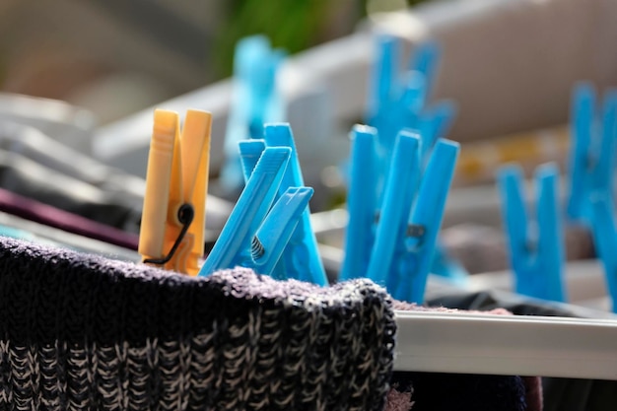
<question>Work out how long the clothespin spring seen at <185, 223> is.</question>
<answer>22 mm.</answer>
